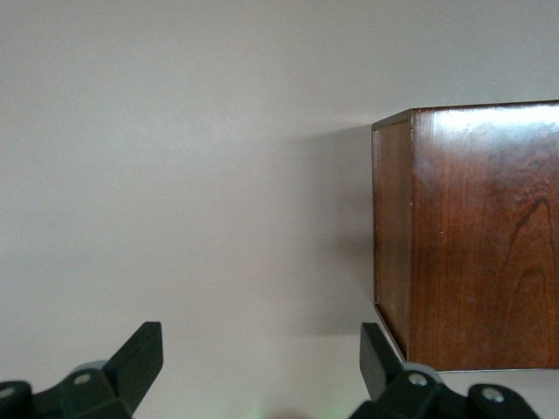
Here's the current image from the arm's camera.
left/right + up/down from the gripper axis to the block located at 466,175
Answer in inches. 9.1 in right and 3.4 in up
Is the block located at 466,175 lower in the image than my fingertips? no
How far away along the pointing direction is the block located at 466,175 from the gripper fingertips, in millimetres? approximately 248 mm
